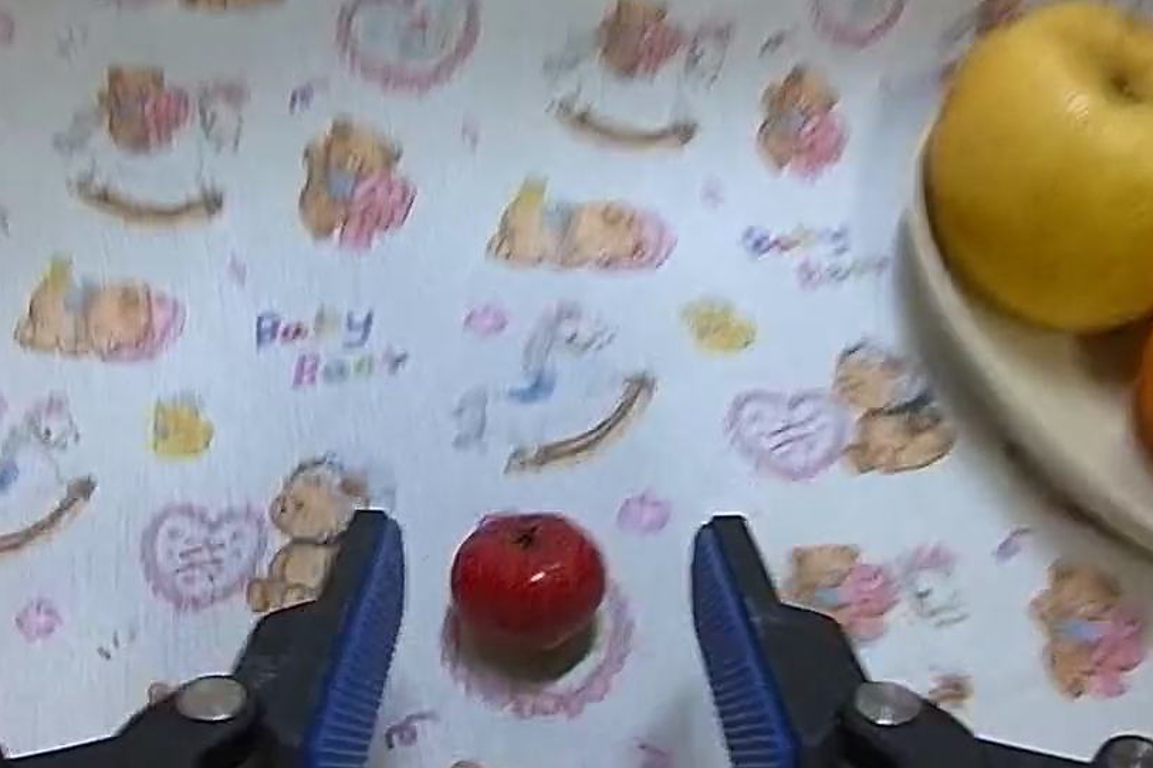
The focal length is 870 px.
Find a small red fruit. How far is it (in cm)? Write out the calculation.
Pixel: (526, 581)
Endpoints: (450, 582), (605, 582)
Span in the image = 605 - 450 = 155 px
Physical span: about 2.7 cm
Distance from the camera = focal length * physical span / span in the image = 870 * 2.7 / 155 = 15.2 cm
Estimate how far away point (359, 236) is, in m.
0.226
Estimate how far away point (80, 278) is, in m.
0.212
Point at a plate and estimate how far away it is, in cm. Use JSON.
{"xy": [1041, 422], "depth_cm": 16.3}
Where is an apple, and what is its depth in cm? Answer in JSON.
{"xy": [1084, 183], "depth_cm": 16.5}
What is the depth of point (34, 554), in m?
0.165
